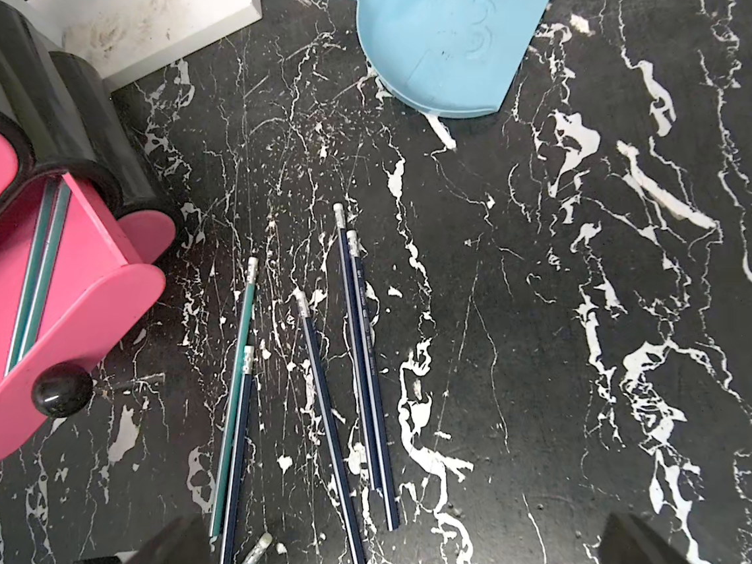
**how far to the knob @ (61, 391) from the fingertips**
268 millimeters

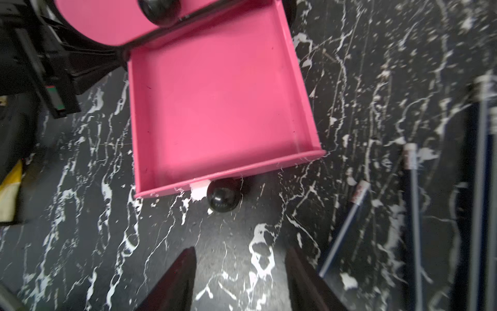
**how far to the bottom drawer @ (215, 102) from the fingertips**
152 millimeters

